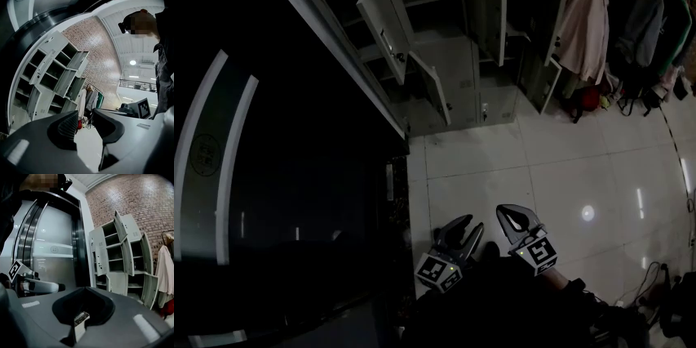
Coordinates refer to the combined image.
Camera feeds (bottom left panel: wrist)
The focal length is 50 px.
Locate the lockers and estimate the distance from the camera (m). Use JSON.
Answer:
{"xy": [121, 259], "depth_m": 0.730}

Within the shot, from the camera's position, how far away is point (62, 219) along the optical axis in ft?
2.852

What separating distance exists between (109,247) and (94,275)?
0.607 meters

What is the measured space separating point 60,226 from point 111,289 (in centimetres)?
149.9

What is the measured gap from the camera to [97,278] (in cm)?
107.0

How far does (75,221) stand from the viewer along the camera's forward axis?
3.581 feet

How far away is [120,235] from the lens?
0.653 m

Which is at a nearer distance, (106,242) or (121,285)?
(121,285)

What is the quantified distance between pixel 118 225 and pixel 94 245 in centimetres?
53.3

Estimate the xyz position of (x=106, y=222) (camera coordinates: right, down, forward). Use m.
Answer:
(0.555, -1.104, 1.210)

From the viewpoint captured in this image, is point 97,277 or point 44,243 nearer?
point 44,243

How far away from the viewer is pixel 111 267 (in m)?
1.068

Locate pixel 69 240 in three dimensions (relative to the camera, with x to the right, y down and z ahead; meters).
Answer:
(-0.349, -0.414, 0.974)

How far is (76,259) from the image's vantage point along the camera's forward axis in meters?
1.060

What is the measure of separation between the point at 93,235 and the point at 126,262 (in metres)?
0.776

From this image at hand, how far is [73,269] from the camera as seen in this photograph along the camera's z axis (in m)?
0.974

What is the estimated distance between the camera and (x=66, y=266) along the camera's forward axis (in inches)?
33.93

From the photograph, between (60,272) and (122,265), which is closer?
(60,272)
